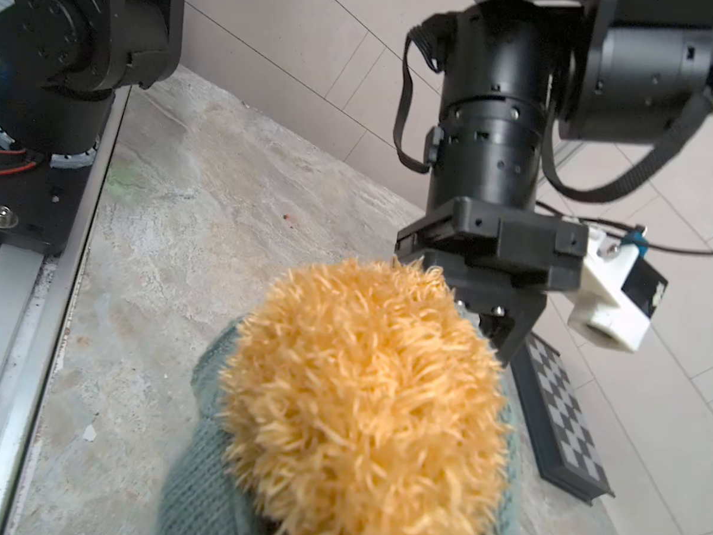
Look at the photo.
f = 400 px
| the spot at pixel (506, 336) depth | 19.7 centimeters |
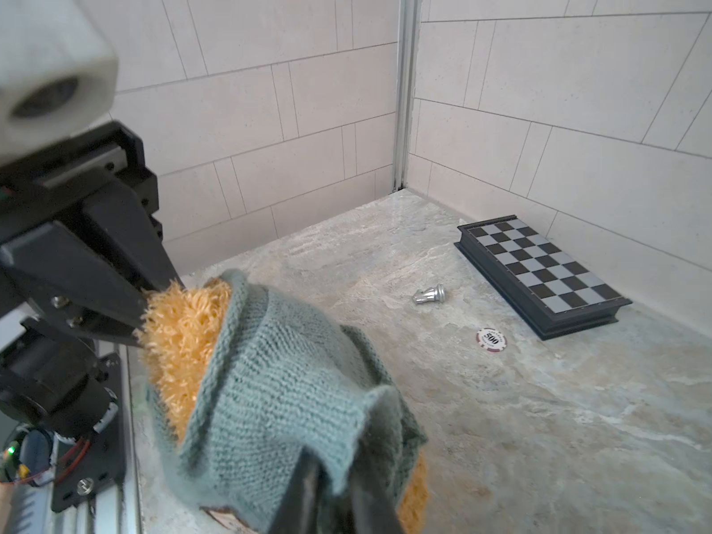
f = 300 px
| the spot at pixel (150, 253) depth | 12.5 centimeters |
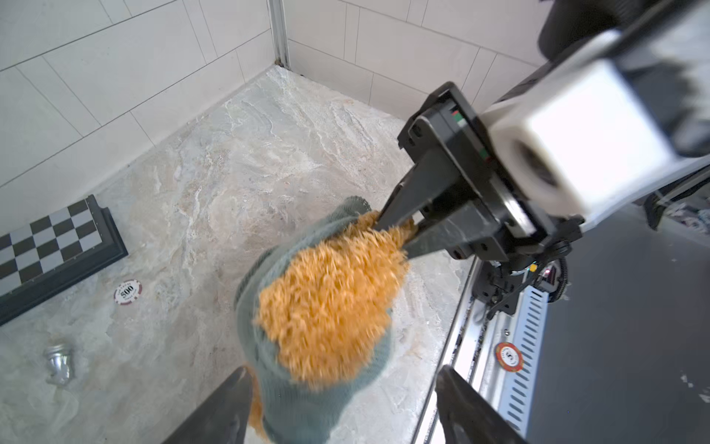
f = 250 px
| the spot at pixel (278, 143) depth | 59.8 centimeters |
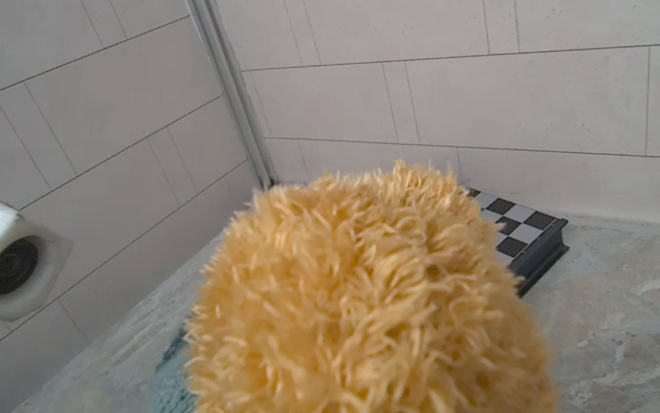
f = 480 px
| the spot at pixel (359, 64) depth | 69.6 centimeters |
